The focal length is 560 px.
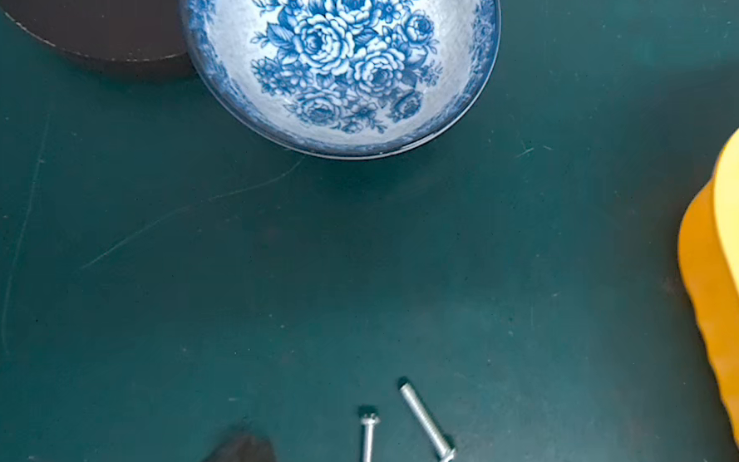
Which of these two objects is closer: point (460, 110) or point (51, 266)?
point (460, 110)

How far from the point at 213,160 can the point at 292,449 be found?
0.373 ft

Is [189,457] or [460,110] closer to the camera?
[460,110]

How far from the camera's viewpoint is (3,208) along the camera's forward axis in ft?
0.855

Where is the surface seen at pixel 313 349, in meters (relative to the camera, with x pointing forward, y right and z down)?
(0.246, -0.019, 0.043)

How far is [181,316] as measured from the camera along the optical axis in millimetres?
251

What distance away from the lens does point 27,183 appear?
26.2cm

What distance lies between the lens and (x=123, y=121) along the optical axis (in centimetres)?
26.6

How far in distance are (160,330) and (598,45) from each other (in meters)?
0.230

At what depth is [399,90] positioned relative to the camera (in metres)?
0.250

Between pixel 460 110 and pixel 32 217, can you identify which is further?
pixel 32 217

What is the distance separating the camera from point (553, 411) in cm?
23.7

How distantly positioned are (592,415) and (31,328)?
218 mm

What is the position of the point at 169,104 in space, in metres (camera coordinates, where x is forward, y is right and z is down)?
(0.267, -0.081, -0.052)

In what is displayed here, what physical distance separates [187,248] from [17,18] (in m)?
0.105

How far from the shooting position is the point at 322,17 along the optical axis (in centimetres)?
25.7

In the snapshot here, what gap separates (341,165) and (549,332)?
0.115 m

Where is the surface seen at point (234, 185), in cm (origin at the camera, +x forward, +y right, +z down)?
(25.9, -5.3, -1.9)

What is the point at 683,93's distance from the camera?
26.0cm

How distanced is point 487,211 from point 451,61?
65mm

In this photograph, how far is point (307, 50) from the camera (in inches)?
10.03
